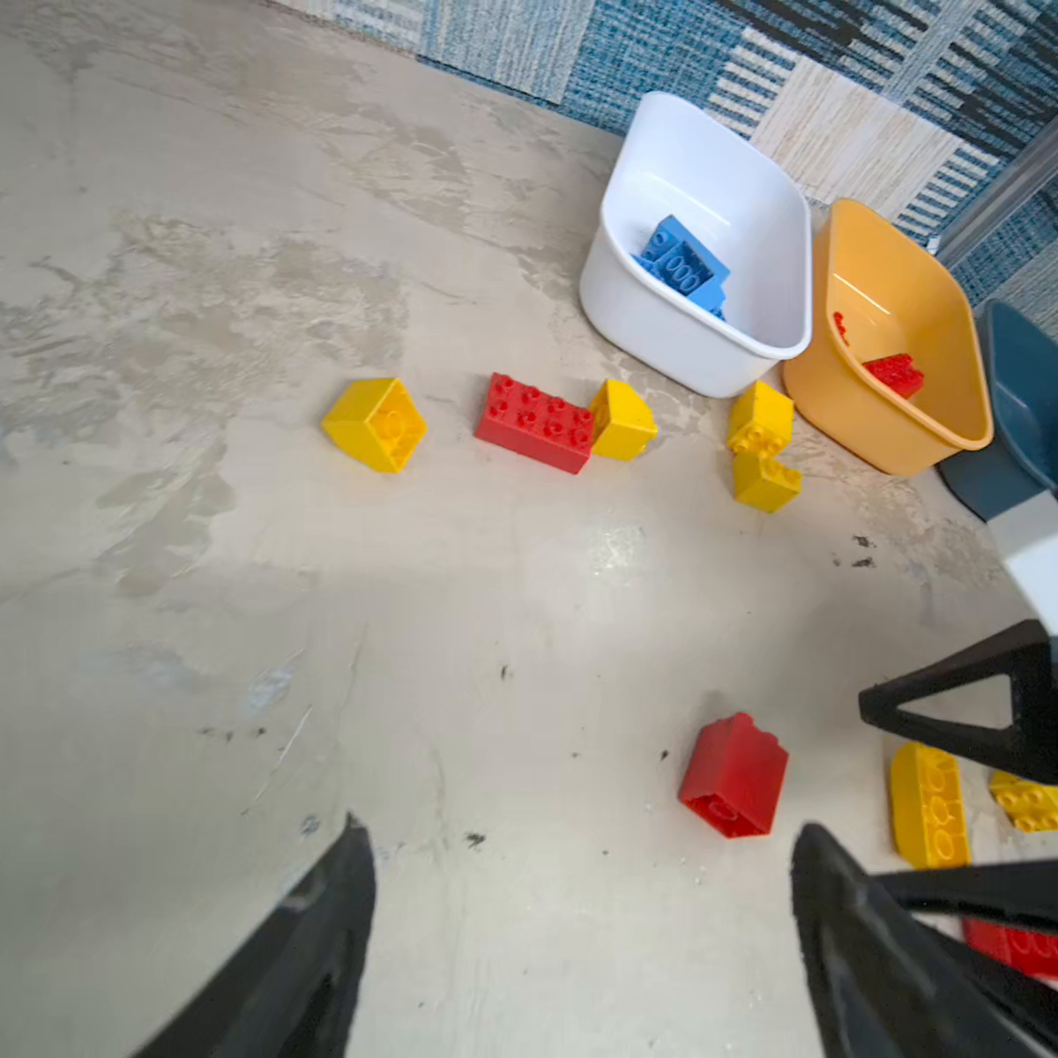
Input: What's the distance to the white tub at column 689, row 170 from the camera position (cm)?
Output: Approx. 52.6 centimeters
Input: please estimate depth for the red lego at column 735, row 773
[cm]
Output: Approx. 26.8 centimeters
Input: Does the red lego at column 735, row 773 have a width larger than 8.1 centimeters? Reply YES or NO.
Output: NO
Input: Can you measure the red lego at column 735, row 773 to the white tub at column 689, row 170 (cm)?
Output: Approx. 47.1 centimeters
